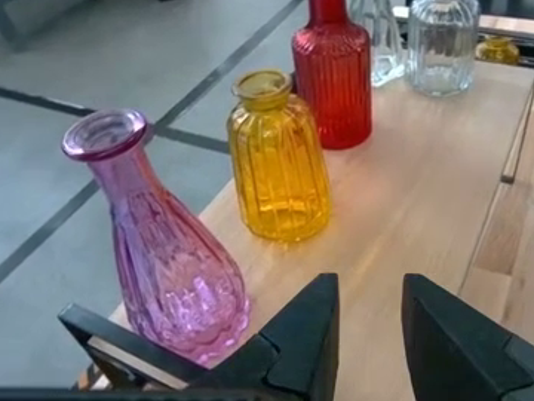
**If you scanned the image starting at its left edge, which would you reach last, the red vase at (331,42) or the pink vase at (178,274)?**
the red vase

**Sorting the pink vase at (178,274) and the red vase at (331,42) by pixel x in ascending order, which comes first, the red vase at (331,42) or the pink vase at (178,274)?**
the pink vase

**Turn the image upside down: which of the amber-yellow vase at (281,180) or the pink vase at (178,274) would now appear higher?**
the pink vase

